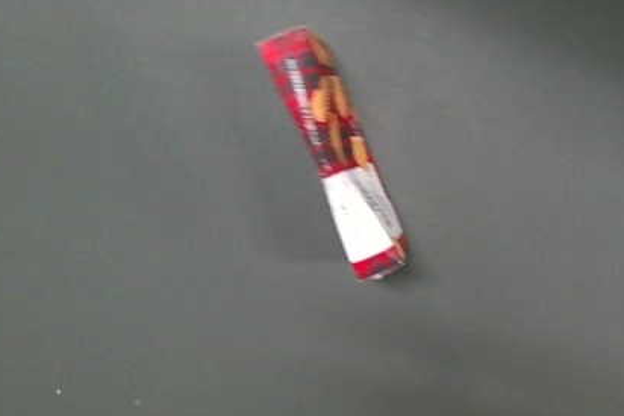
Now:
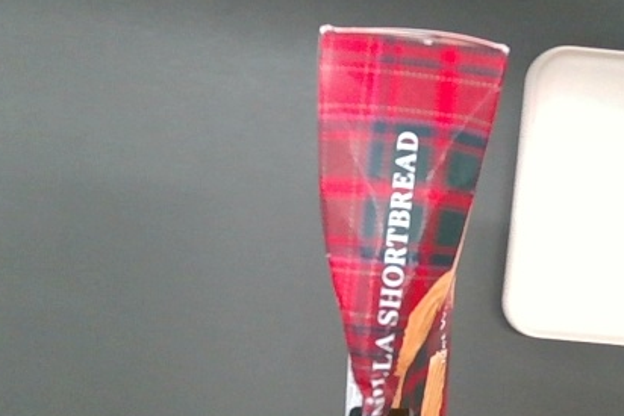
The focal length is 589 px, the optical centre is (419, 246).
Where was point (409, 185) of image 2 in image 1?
out of view
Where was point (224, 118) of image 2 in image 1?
[523, 125]
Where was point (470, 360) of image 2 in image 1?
out of view
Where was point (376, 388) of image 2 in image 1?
moved
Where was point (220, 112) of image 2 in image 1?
[520, 119]
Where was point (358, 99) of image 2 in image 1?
out of view
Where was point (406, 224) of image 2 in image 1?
out of view
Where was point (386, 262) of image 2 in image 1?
out of view
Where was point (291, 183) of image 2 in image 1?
[571, 195]
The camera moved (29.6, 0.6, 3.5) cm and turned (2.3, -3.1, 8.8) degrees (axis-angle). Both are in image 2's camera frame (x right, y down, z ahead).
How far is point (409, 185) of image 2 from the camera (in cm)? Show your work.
Match in image 1: out of view, so can't triangulate
Estimated depth ~ 12.5 cm
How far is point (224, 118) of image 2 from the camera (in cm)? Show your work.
Match in image 1: (523, 125)
Lens distortion: small
Corrected for the turn = (523, 125) rotated by (-2.3, 3.1, -8.8) degrees = (537, 131)
Shift in x = 537 - 224 = 313 px
Pixels from centre = 537 - 419 = 118 px
Depth = (focal length * move right - pixels from centre * move ahead) / shift = (589 * 29.6 - 118 * 3.5) / 313 = (17434.4 - 413) / 313 = 17021.4 / 313 = 54.4 cm
